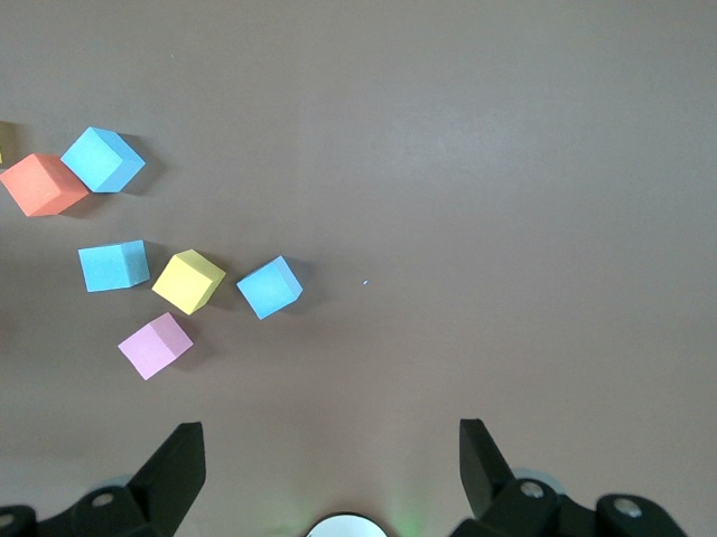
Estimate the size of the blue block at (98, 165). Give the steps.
Physical size ≈ 8.1 cm
Edges: (83, 181), (124, 139)
Size in the image = √((124 − 83)² + (181 − 139)²) = 59 px
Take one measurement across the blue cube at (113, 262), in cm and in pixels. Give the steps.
Physical size ≈ 6.0 cm
Edges: (110, 244), (118, 288)
Size in the image = √((118 − 110)² + (288 − 244)²) = 45 px
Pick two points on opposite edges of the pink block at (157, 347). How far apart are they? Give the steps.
Physical size ≈ 6.2 cm
Edges: (142, 327), (169, 363)
Size in the image = √((169 − 142)² + (363 − 327)²) = 45 px
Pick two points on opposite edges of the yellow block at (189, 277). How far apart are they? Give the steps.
Physical size ≈ 7.6 cm
Edges: (172, 303), (204, 258)
Size in the image = √((204 − 172)² + (303 − 258)²) = 55 px
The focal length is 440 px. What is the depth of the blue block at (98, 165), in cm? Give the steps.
Depth = focal length × physical size ÷ size in the image = 440 × 8.1 ÷ 59 = 60.4 cm
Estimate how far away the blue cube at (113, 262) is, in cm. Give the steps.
Depth = focal length × physical size ÷ size in the image = 440 × 6.0 ÷ 45 = 58.7 cm
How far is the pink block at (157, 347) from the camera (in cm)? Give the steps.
Depth = focal length × physical size ÷ size in the image = 440 × 6.2 ÷ 45 = 60.6 cm
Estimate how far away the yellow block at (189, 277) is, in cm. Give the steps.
Depth = focal length × physical size ÷ size in the image = 440 × 7.6 ÷ 55 = 60.8 cm
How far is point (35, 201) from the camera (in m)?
0.570
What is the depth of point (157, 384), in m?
0.678
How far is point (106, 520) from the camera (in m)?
0.095
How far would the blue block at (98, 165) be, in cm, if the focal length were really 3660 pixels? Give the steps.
Depth = focal length × physical size ÷ size in the image = 3660 × 8.1 ÷ 59 = 502.5 cm
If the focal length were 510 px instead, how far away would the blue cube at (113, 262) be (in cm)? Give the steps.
Depth = focal length × physical size ÷ size in the image = 510 × 6.0 ÷ 45 = 68.0 cm
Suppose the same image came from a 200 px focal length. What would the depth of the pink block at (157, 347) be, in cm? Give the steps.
Depth = focal length × physical size ÷ size in the image = 200 × 6.2 ÷ 45 = 27.6 cm
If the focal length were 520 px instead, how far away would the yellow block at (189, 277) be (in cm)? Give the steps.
Depth = focal length × physical size ÷ size in the image = 520 × 7.6 ÷ 55 = 71.9 cm
